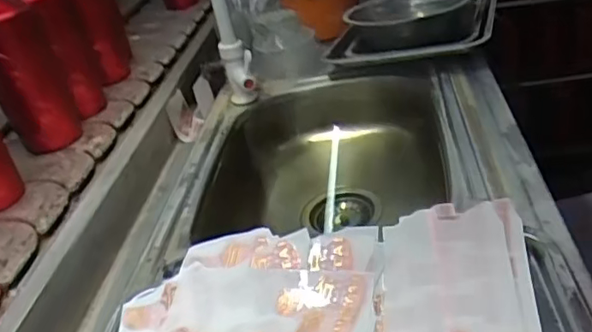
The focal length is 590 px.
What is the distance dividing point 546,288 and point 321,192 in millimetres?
367

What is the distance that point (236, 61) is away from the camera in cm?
85.7

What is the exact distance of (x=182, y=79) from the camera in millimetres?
940

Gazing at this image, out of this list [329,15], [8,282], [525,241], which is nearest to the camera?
[525,241]

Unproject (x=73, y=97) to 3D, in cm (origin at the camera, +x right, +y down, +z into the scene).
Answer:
(-30.2, -9.4, 86.7)

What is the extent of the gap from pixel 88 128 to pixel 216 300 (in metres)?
0.435

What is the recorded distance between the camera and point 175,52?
1063 millimetres

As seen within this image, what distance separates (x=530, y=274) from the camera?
0.456 m

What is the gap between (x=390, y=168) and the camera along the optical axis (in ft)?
2.766

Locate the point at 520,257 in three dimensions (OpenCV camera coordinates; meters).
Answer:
(0.189, 0.077, 0.471)

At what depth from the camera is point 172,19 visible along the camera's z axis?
4.200ft

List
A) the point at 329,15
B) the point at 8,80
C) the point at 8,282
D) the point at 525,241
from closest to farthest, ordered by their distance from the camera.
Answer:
the point at 525,241 → the point at 8,282 → the point at 8,80 → the point at 329,15

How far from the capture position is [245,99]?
900mm

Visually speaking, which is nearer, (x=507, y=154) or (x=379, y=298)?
(x=379, y=298)

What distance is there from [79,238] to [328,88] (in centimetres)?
44.1

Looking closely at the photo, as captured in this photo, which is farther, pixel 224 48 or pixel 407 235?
pixel 224 48

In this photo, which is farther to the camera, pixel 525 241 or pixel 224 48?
pixel 224 48

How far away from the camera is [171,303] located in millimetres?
532

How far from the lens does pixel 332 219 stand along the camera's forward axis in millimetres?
744

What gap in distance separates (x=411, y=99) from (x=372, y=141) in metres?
0.103

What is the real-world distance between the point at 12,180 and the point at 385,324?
48.5 cm

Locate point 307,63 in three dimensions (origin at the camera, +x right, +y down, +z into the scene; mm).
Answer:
(20, -158, 915)

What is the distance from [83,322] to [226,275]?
16.6cm
